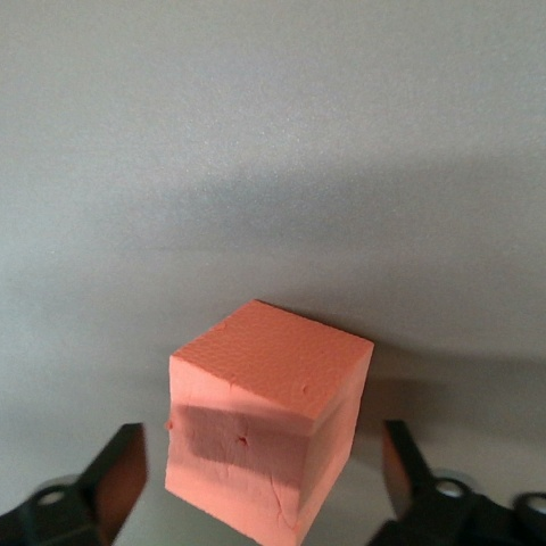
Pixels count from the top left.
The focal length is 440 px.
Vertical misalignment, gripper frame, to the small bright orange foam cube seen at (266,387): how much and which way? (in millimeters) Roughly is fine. 25 mm up
